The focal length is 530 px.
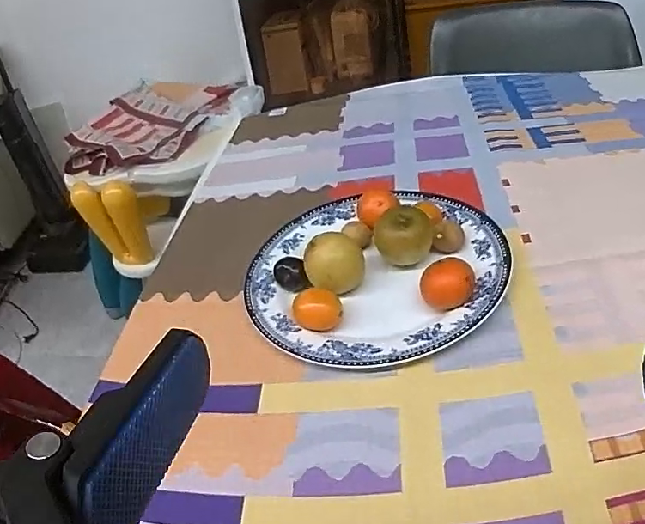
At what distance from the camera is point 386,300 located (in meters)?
0.409

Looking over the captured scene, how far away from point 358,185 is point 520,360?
28.9 cm

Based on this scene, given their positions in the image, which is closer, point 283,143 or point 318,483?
point 318,483

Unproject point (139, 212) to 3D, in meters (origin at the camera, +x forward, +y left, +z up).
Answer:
(1.355, 0.493, 0.117)

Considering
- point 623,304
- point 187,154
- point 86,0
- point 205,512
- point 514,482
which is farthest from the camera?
point 86,0

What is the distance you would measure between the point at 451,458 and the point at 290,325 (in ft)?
0.523

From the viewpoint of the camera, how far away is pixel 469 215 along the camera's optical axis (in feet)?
1.499

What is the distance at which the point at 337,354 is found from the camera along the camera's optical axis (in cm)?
36.3

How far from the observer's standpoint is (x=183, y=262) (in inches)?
20.01

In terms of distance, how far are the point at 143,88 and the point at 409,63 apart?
92.0 cm

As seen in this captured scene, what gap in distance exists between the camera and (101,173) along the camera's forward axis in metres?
1.327

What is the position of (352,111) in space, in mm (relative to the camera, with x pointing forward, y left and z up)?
(742, -41, 217)

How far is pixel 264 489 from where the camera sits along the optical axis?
0.985ft

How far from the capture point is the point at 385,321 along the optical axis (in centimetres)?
39.0

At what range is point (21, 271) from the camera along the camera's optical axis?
200.3 cm

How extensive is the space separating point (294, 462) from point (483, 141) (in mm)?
440

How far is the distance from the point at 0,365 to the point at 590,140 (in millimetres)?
699

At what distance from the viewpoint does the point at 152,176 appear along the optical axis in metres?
1.306

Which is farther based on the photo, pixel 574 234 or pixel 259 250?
pixel 259 250

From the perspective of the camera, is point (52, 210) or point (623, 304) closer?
point (623, 304)

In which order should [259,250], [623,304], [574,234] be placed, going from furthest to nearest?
1. [259,250]
2. [574,234]
3. [623,304]

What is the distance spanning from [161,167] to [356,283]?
103.8 centimetres

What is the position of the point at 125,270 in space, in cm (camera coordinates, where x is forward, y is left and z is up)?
(144.1, 56.4, -3.7)
